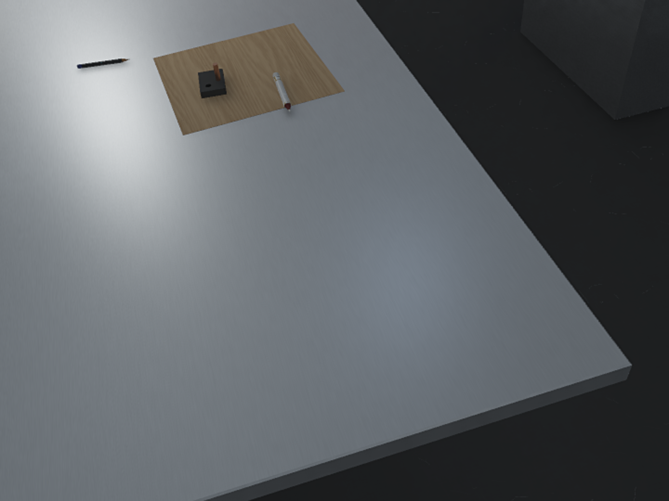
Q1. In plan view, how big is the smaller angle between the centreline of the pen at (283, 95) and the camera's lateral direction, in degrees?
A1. about 75°

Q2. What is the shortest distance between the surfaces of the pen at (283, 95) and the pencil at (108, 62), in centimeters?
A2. about 26.6 cm

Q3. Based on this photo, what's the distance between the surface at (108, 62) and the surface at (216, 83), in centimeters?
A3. about 22.3 cm

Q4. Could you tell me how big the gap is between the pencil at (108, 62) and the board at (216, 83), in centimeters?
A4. about 14.8 cm

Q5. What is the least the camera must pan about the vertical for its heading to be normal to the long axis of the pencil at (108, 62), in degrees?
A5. about 8°

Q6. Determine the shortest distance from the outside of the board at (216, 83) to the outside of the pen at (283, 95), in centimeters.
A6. about 7.6 cm

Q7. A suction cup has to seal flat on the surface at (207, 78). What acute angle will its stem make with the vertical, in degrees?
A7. about 0°

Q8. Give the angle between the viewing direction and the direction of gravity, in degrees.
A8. about 45°

